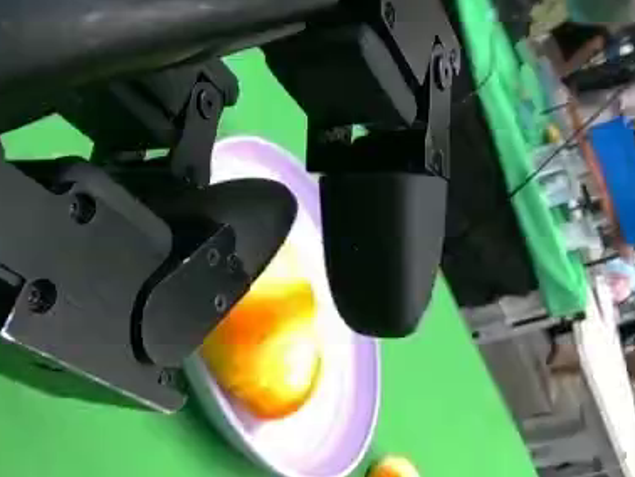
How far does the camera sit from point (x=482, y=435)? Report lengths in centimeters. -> Roughly 68.2 cm from the viewpoint.
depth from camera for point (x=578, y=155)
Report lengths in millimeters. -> I'd say 1224 mm.
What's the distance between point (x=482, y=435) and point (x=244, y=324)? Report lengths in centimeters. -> My estimate is 46.2 cm.
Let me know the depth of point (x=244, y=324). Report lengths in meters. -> Its depth is about 0.298 m.
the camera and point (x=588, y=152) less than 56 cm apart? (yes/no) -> no
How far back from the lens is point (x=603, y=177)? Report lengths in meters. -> Estimated at 1.198 m.
